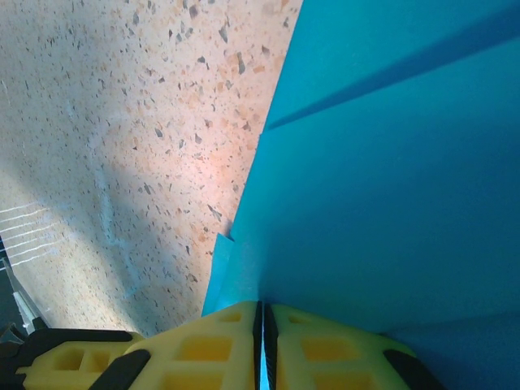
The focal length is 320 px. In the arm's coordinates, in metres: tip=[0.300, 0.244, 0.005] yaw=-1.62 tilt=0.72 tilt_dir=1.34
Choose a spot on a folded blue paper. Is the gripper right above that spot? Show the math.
Folded blue paper: at (382, 204)
Spot straight below the gripper: (267, 315)
Error right in the image ≈ 0.030 m
Error up in the image ≈ 0.043 m
Image right, in the arm's axes = (cos(yaw), sin(yaw)) = (cos(-1.62), sin(-1.62)) = (-0.049, -0.999)
Image up, in the arm's axes = (-sin(yaw), cos(yaw)) = (0.999, -0.049)
Move = error right × image right + error up × image up = 0.030 × (-0.049, -0.999) + 0.043 × (0.999, -0.049) = (0.041, -0.032) m
Target = tip + move = (0.300, 0.244) + (0.041, -0.032) = (0.341, 0.212) m
Length of the move = √(0.041² + (-0.032)²) = 0.052 m
Lined up (within 0.02 m)? 0.052 ≥ 0.02, so no
